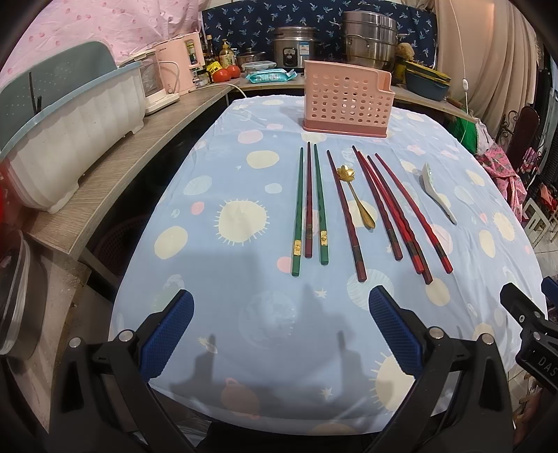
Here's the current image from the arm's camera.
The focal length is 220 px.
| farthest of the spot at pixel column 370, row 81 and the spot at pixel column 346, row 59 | the spot at pixel column 346, row 59 |
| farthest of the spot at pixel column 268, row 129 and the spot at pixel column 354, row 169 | the spot at pixel column 268, row 129 |
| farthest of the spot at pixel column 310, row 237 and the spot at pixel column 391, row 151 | the spot at pixel column 391, row 151 |
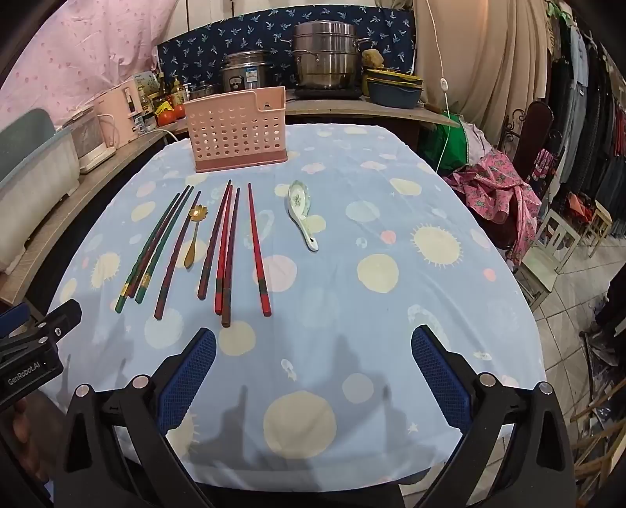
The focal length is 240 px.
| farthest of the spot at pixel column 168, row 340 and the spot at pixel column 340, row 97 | the spot at pixel column 340, row 97 |
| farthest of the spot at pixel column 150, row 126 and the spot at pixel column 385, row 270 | the spot at pixel column 150, row 126 |
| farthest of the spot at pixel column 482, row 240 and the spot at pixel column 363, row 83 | the spot at pixel column 363, row 83 |
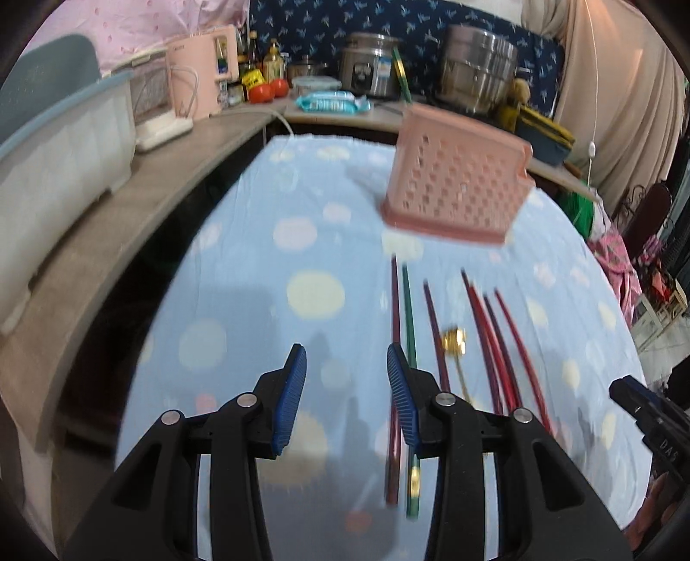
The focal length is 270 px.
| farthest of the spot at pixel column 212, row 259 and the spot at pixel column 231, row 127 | the spot at pixel column 231, row 127 |
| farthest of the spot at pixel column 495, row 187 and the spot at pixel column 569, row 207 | the spot at pixel column 569, row 207 |
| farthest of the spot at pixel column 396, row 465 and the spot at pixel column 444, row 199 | the spot at pixel column 444, row 199 |
